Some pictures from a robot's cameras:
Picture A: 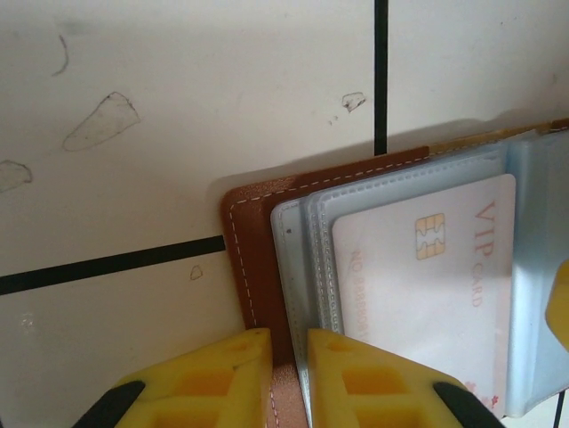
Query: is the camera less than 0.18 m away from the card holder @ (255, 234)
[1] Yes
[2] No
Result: [1]
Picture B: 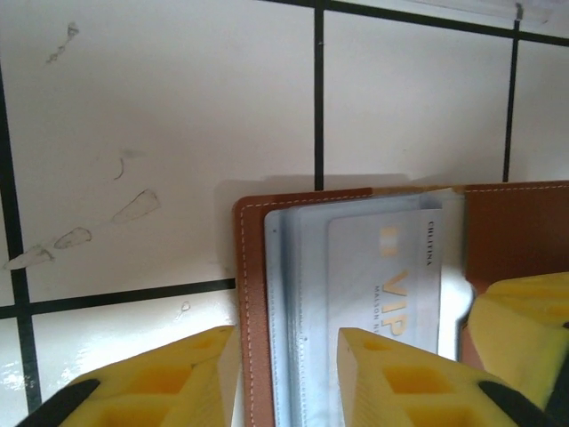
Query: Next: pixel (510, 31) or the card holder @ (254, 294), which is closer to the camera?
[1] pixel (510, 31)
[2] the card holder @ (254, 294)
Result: [2]
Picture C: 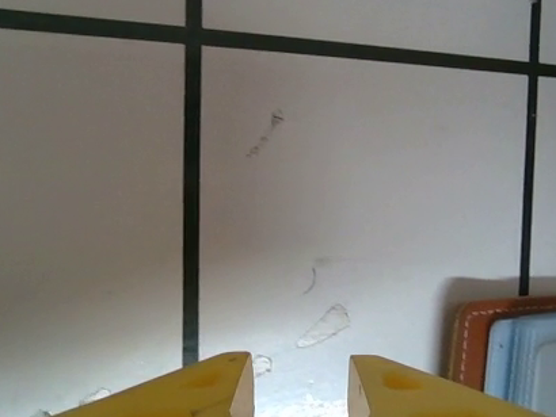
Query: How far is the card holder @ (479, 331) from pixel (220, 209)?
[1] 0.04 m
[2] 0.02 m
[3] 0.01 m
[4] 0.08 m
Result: [4]
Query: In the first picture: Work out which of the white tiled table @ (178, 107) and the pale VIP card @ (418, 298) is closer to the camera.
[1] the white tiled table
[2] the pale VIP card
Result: [1]
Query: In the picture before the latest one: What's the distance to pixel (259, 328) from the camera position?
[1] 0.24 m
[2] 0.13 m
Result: [2]
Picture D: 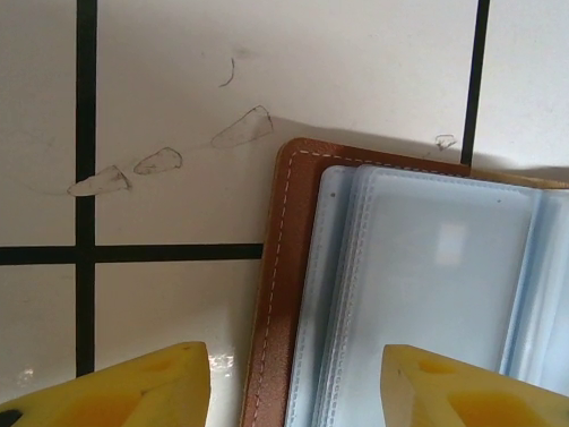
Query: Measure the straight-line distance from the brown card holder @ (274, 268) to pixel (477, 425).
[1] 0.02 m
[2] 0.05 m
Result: [2]
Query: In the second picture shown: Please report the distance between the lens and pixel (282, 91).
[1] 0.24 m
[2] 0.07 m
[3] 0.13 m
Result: [3]
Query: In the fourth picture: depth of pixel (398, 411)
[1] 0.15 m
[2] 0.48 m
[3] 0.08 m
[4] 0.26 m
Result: [3]
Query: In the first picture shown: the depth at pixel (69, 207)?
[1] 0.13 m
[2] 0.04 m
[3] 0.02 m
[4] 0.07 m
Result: [4]
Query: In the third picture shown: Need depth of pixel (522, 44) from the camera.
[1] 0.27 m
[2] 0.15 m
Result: [2]
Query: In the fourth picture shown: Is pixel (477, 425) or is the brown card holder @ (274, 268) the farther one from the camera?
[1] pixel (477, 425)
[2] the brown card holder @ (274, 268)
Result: [2]
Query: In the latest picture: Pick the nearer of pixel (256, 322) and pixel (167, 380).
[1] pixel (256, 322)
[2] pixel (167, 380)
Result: [2]
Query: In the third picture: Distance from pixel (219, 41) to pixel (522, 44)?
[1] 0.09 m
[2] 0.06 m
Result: [1]
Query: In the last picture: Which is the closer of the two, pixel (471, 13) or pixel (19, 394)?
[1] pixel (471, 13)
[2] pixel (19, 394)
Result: [2]
